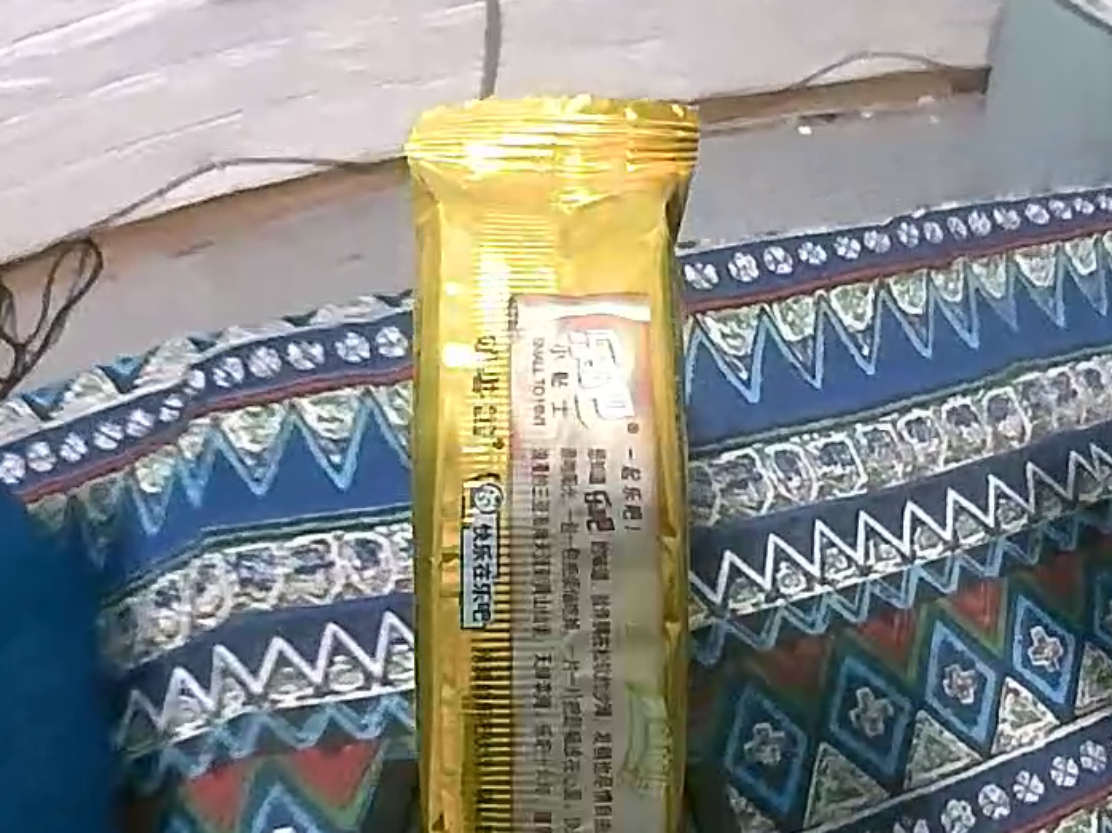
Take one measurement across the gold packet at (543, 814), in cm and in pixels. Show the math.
True size ≈ 2.9 cm
Edge pixels: (420, 813), (681, 816)
Size in pixels = √((681 − 420)² + (816 − 813)²) = 261 px
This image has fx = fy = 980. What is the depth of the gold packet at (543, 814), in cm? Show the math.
Distance from the camera = focal length × true size ÷ size in pixels = 980 × 2.9 ÷ 261 = 10.9 cm
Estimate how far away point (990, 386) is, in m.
0.337
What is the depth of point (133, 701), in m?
0.283
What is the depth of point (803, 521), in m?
0.317
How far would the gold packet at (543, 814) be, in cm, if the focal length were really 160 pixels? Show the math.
Distance from the camera = focal length × true size ÷ size in pixels = 160 × 2.9 ÷ 261 = 1.8 cm
